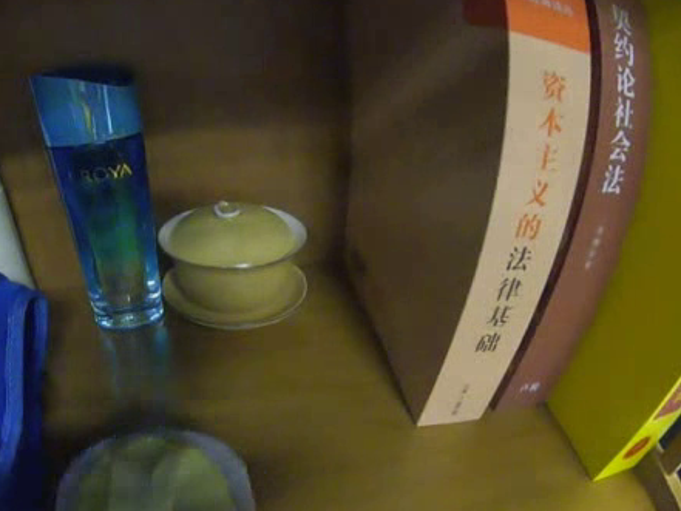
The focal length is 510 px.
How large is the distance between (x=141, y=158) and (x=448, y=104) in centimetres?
15.7

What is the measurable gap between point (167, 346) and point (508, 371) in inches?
7.76

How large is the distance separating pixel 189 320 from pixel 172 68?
0.594ft

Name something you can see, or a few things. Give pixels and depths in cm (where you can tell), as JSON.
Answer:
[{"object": "saucer", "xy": [237, 320], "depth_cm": 28.5}, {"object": "tall blue bottle", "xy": [101, 196], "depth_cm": 23.9}, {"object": "clear glass", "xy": [152, 508]}]

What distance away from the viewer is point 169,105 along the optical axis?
289 millimetres

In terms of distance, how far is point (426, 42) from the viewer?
0.695 ft

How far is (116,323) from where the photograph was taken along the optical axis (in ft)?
0.941

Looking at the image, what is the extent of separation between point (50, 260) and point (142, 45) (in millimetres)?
182

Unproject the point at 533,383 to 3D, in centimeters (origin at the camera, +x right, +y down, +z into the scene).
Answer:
(11.5, 7.1, 26.5)

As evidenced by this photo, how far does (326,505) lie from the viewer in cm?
20.1

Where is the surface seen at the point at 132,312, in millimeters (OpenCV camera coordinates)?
(-126, 39, 288)

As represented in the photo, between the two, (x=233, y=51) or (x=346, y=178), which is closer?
(x=233, y=51)

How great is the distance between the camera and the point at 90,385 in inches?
9.52

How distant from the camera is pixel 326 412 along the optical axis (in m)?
0.251

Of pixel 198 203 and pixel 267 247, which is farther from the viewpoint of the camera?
pixel 198 203

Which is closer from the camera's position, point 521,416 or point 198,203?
point 521,416

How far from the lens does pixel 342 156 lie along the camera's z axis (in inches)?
13.56

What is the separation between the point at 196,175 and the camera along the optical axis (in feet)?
1.044
